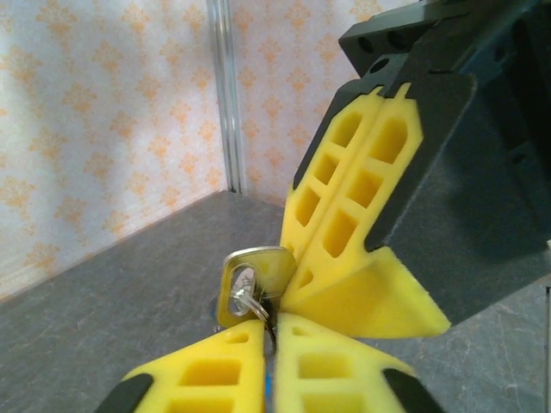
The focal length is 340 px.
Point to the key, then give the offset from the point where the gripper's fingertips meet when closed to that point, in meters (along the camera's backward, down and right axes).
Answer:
(271, 269), offset (0.003, -0.018, -0.001)

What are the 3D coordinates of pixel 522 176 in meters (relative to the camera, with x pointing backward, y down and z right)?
(-0.079, -0.007, 0.059)

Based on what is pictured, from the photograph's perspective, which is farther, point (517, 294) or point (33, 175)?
point (33, 175)

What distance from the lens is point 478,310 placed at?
0.083 m

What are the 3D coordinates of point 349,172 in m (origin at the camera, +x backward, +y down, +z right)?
(-0.085, -0.009, 0.020)

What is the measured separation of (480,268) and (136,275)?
1.974 ft

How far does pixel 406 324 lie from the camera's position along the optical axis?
0.268ft

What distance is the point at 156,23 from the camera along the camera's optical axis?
67.1cm

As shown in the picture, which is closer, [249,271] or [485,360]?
[249,271]

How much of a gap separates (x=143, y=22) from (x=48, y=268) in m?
0.497

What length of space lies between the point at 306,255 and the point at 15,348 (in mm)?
550

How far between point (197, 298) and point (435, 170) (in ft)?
1.702

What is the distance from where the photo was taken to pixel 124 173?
69.6 centimetres

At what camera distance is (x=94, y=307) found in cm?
52.8

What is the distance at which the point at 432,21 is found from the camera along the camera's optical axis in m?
0.086

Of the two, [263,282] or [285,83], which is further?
[285,83]

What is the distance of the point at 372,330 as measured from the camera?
0.287ft

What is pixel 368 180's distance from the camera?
0.081 meters
